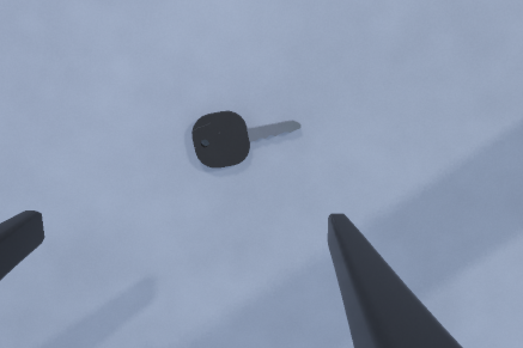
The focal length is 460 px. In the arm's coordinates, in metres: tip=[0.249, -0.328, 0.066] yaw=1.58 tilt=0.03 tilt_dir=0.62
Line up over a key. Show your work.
Key: pixel (231, 138)
Where the gripper would land: (207, 172)
Offset right in the picture ≈ 0.013 m
Offset up in the picture ≈ 0.019 m
Picture right, in the arm's axes = (cos(yaw), sin(yaw)) = (cos(1.58), sin(1.58)) = (-0.009, 1.000)
Picture up, in the arm's axes = (-sin(yaw), cos(yaw)) = (-1.000, -0.009)
Move = offset right × picture right + offset up × picture up = 0.013 × (-0.009, 1.000) + 0.019 × (-1.000, -0.009) = (-0.019, 0.013) m
Target = tip + move = (0.249, -0.328) + (-0.019, 0.013) = (0.230, -0.315) m
Distance to move = √((-0.019)² + 0.013²) = 0.023 m
Lined up before moving (within 0.02 m)? 0.023 ≥ 0.02, so no
